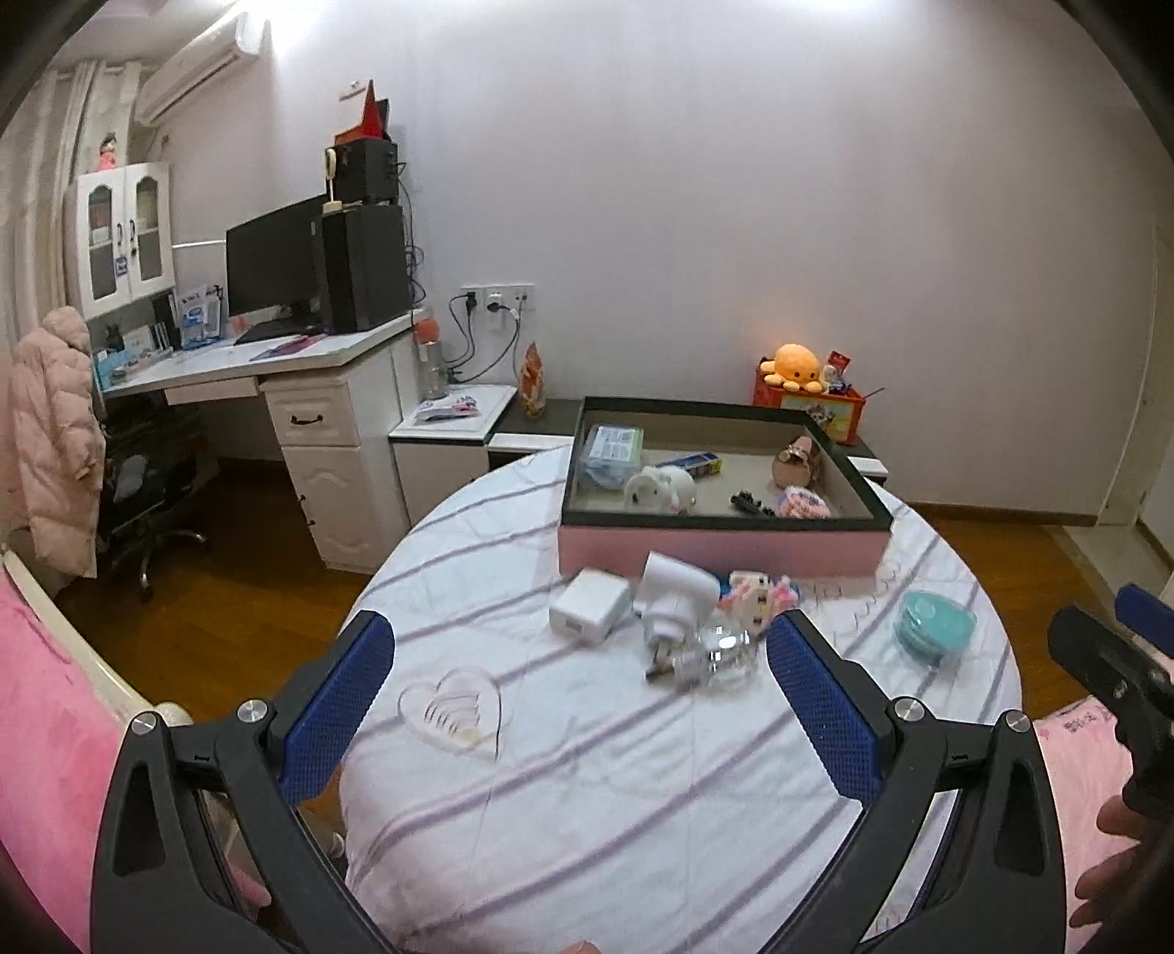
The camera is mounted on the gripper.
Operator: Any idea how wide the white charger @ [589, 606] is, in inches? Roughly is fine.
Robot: 2 inches
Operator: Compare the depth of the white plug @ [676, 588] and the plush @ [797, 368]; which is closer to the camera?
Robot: The white plug
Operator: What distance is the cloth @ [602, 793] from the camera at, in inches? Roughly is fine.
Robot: 8 inches
